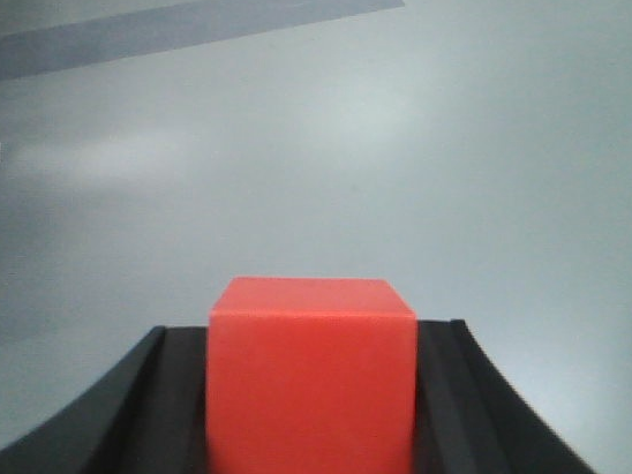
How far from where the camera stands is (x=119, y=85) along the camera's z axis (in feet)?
4.753

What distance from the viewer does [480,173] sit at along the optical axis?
1.304 metres

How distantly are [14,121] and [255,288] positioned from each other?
1502mm

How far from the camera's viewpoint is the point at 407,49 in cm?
148.6

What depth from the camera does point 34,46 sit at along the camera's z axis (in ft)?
5.018

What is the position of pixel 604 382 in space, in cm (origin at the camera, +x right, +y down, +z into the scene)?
(53.9, 27.1, 109.5)

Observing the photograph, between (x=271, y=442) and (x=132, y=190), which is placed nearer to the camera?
(x=271, y=442)

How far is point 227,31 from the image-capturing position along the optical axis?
153.7 cm

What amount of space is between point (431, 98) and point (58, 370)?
1024 mm

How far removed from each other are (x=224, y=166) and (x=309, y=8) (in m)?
0.574

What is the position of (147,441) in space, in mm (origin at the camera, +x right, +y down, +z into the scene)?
(-28, 33, 95)

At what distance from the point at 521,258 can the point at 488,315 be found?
0.153 meters

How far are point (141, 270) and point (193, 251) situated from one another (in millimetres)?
111

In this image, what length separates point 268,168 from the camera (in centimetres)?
130.8

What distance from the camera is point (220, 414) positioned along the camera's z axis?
9.5 cm

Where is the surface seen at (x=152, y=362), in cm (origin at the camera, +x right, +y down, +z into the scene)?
(-3.0, 2.3, 10.4)

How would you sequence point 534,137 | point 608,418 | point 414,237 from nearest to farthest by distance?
point 608,418, point 414,237, point 534,137

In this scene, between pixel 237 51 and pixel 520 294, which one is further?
pixel 237 51

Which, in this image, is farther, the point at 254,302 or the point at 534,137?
the point at 534,137

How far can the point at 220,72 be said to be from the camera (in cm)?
146.0

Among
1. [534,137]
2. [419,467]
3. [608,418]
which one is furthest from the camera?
[534,137]

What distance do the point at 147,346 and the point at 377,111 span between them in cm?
133.3

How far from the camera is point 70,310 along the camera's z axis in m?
1.142
